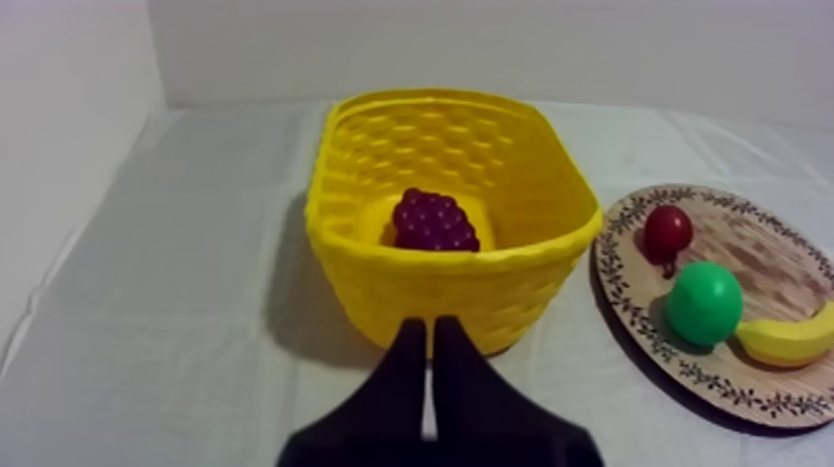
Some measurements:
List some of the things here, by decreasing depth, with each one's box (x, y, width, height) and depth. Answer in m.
round wooden plate: [594, 185, 240, 243], 0.408 m
yellow plastic basket: [305, 89, 297, 265], 0.406 m
red toy radish: [643, 205, 51, 73], 0.402 m
purple toy grapes: [392, 188, 88, 64], 0.383 m
green ball: [665, 262, 78, 83], 0.317 m
yellow toy banana: [735, 302, 99, 66], 0.305 m

